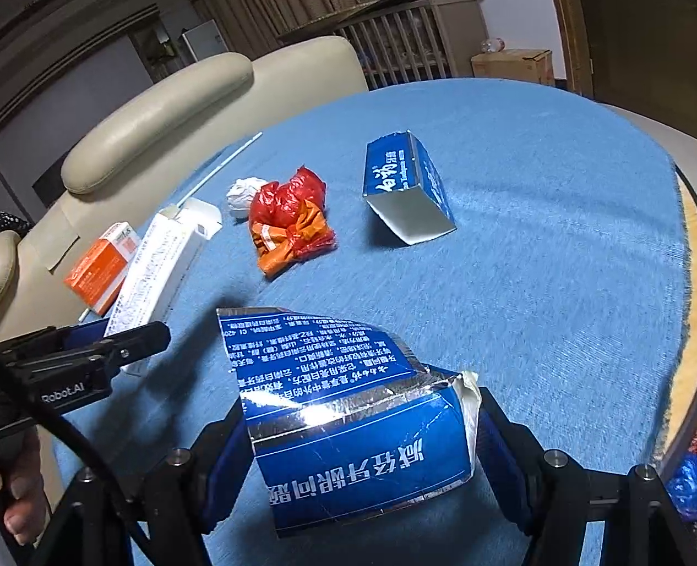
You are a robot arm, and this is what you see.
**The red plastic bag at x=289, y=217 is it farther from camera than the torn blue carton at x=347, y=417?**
Yes

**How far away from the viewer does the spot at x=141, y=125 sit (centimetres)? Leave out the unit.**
56.7

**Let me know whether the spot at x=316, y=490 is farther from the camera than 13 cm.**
No

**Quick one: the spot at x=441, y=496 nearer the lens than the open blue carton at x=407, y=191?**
Yes

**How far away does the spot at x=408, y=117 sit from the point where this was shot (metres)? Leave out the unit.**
0.467

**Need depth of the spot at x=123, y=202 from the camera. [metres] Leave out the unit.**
0.618

